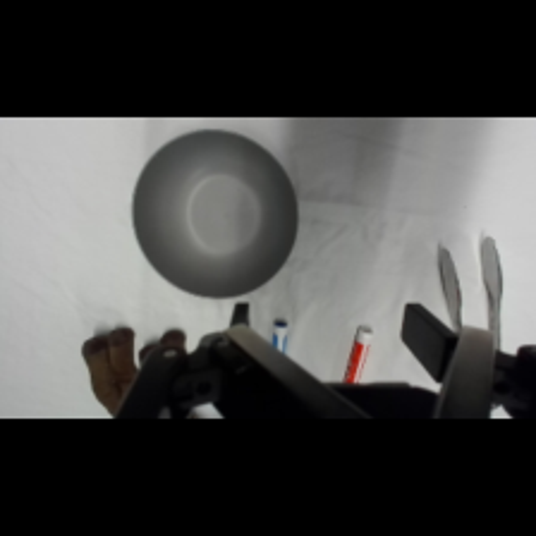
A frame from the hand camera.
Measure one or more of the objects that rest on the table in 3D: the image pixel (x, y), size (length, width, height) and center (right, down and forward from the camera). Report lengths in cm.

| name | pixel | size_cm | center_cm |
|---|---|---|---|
| gray bowl | [214, 211] | [17.8, 17.3, 5.2] | [-5.6, -6.1, 33.6] |

